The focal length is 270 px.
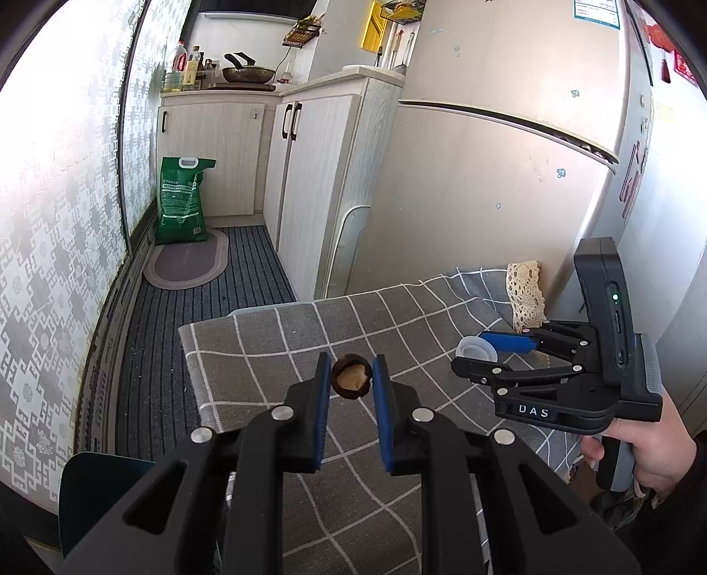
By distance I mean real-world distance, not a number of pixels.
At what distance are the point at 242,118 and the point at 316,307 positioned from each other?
48.92 inches

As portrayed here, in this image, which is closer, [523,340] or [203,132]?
[523,340]

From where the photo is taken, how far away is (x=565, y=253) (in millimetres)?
219

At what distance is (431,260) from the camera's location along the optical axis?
0.402 m

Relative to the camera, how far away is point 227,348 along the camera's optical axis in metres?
0.161

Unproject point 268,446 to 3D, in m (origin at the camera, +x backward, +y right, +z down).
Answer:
(-0.063, -0.022, 0.041)

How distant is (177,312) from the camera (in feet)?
2.502

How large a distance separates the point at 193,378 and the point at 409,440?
4.71 inches

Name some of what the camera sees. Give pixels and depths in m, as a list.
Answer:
- brown nut shell (351, 376): 0.119 m
- checked cloth (274, 335): 0.190 m

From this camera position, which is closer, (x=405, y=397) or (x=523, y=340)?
(x=405, y=397)

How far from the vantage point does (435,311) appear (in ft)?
0.838

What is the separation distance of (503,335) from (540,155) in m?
0.203

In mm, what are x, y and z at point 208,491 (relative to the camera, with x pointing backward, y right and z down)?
(-49, -37, 51)

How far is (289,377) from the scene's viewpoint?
0.558 feet

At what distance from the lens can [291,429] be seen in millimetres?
74

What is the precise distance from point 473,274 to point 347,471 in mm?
252

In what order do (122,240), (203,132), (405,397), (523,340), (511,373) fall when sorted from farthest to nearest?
(203,132) > (122,240) > (523,340) > (511,373) > (405,397)

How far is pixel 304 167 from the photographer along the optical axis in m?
0.704
